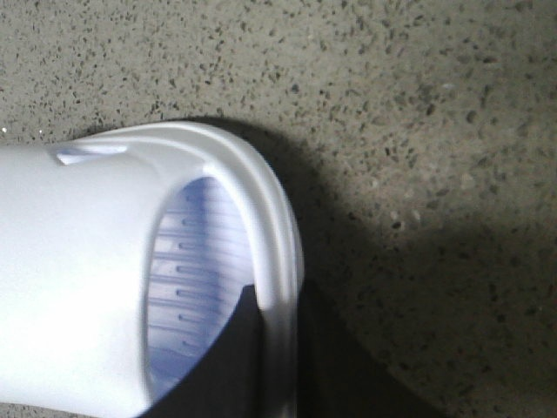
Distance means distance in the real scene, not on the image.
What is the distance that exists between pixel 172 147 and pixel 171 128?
0.020m

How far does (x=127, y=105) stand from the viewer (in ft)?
0.597

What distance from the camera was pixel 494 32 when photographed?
0.112 m

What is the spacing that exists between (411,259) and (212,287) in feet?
0.212

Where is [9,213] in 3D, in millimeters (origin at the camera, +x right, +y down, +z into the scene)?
(-87, 4, 137)

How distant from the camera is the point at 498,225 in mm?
112

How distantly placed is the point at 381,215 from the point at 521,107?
0.046 metres

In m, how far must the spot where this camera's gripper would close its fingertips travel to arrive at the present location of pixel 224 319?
0.032

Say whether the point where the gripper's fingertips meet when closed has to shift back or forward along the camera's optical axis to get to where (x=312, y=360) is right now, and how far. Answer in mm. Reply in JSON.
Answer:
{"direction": "back", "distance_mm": 39}

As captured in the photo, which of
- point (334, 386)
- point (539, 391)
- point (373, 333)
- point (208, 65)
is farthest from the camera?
point (208, 65)

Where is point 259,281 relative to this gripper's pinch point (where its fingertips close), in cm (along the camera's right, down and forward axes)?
(-0.6, -1.2, -1.4)

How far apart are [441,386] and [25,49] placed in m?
0.237

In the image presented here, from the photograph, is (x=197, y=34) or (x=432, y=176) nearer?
(x=432, y=176)

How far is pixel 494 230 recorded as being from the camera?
11.3 cm

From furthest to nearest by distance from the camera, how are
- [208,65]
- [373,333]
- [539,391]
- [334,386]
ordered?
[208,65] → [373,333] → [539,391] → [334,386]

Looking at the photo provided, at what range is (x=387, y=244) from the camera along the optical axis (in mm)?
127

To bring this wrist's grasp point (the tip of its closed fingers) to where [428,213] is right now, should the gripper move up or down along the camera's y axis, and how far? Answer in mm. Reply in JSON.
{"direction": "up", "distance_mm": 28}

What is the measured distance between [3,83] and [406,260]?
0.226 metres

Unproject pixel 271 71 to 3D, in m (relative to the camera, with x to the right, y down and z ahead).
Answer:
(-0.004, -0.044, 0.146)

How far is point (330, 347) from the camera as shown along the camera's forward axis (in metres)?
0.080

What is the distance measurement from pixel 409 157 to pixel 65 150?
0.391 ft

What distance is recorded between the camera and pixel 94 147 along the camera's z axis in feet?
0.502

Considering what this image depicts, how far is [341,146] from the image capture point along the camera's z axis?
0.440 ft

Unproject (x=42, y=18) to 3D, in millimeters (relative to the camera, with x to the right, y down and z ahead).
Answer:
(-117, -88, 210)

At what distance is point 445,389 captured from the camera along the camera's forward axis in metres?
0.120

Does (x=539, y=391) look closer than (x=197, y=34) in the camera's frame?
Yes

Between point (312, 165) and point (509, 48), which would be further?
point (312, 165)
